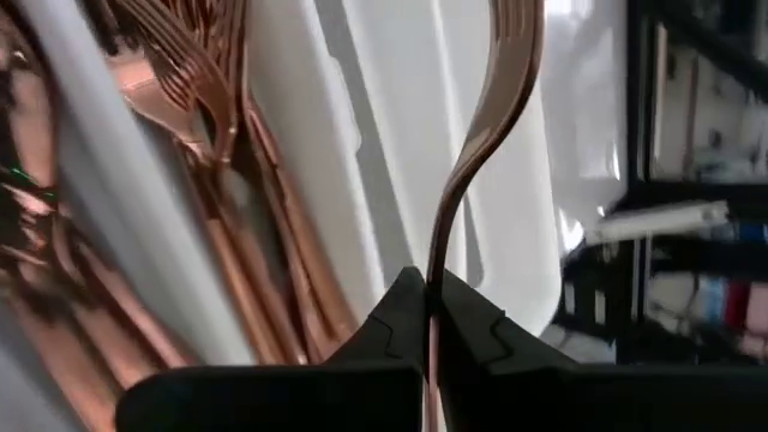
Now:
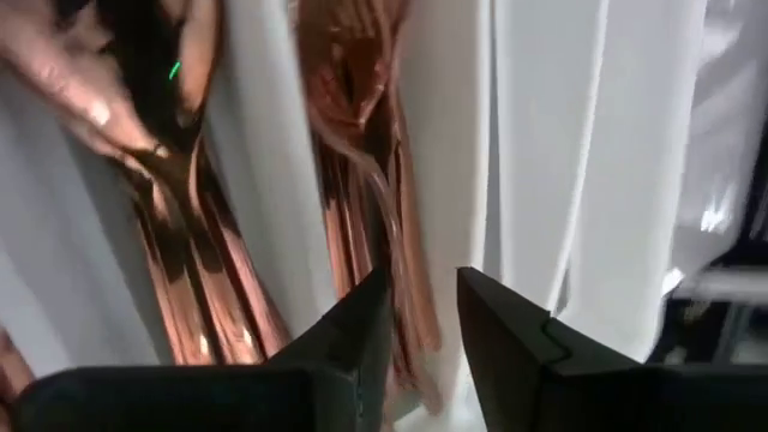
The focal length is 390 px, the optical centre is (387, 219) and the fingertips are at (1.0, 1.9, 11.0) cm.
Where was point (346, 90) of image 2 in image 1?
[204, 118]
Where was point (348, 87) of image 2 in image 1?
[206, 116]
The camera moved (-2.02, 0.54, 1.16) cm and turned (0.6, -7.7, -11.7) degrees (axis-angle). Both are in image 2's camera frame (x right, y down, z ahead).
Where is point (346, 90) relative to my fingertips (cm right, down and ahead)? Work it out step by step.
Match in image 1: (204, 118)
Lens distortion: small
Corrected for the turn = (204, 118) rotated by (-0.6, 7.7, 11.7) degrees = (287, 99)
Disparity in x = 287 - 346 = -59 px
Pixels from centre = 287 - 387 = -100 px
Depth = (focal length · move right - pixels from centre · move ahead) / disparity = (390 · (-2.02) - (-100) · 1.16) / (-59) = (-787.8 - (-116)) / (-59) = -671.8 / (-59) = 11.4 cm
Right of the camera = (x - centre x) · depth / focal length = (346 - 387) · 11.4 / 390 = -1.2 cm
Down from the camera = (y - centre y) · depth / focal length = (90 - 219) · 11.4 / 390 = -3.8 cm
From the fingertips = (right, down, depth) - fingertips = (-1.2, -3.8, 11.4) - (1.0, 1.9, 11.0) = (-2.2, -5.7, 0.4) cm
Is that point where the fingertips would close? no
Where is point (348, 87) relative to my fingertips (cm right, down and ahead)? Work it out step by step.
Match in image 1: (206, 116)
Lens distortion: small
Corrected for the turn = (206, 116) rotated by (-0.6, 7.7, 11.7) degrees = (289, 97)
Disparity in x = 289 - 348 = -59 px
Pixels from centre = 289 - 387 = -98 px
Depth = (focal length · move right - pixels from centre · move ahead) / disparity = (390 · (-2.02) - (-98) · 1.16) / (-59) = (-787.8 - (-113.68)) / (-59) = -674.12 / (-59) = 11.4 cm
Right of the camera = (x - centre x) · depth / focal length = (348 - 387) · 11.4 / 390 = -1.1 cm
Down from the camera = (y - centre y) · depth / focal length = (87 - 219) · 11.4 / 390 = -3.9 cm
From the fingertips = (right, down, depth) - fingertips = (-1.1, -3.9, 11.4) - (1.0, 1.9, 11.0) = (-2.1, -5.8, 0.4) cm
Is that point where the fingertips would close? no
